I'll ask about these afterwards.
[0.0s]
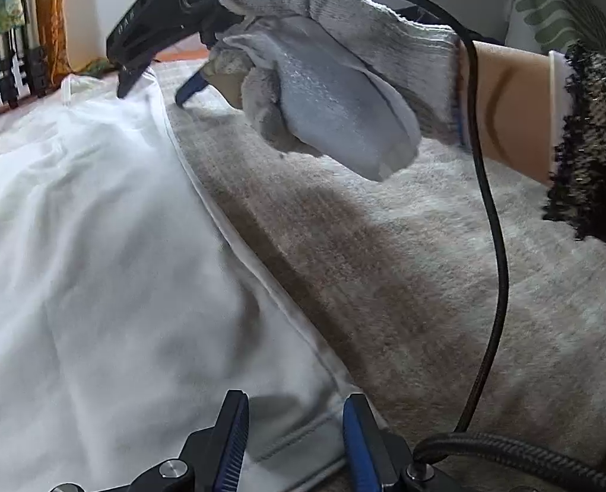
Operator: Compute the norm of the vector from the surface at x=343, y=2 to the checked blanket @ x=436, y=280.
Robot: Just about 0.150 metres.
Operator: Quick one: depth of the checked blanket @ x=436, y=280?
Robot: 0.182 metres or so.
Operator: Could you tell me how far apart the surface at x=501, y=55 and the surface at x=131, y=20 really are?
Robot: I get 0.217 metres.
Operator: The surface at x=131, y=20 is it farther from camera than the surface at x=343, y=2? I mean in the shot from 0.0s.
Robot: Yes.
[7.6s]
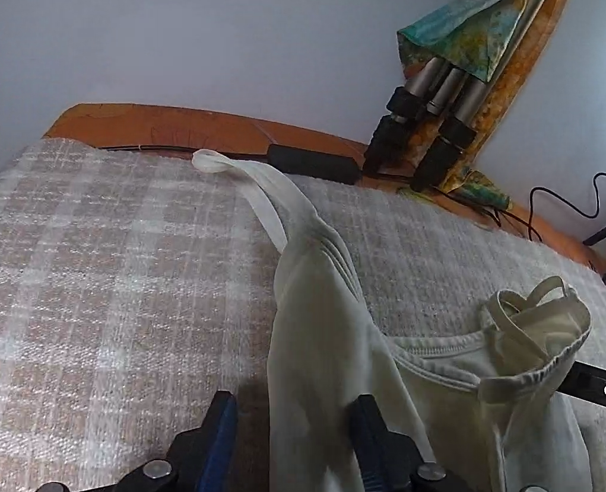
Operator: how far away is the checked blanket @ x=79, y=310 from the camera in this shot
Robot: The checked blanket @ x=79, y=310 sits about 0.134 metres away.
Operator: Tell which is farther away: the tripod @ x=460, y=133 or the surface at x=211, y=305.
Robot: I'd go with the tripod @ x=460, y=133.
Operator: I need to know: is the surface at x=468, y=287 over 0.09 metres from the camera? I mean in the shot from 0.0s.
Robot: Yes.
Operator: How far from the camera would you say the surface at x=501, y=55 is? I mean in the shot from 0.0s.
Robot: Roughly 0.137 metres.
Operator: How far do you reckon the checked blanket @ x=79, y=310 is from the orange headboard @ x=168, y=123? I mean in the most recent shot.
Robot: Estimated: 0.179 metres.
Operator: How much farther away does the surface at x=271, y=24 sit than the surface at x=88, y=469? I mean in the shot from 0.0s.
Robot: About 0.080 metres.
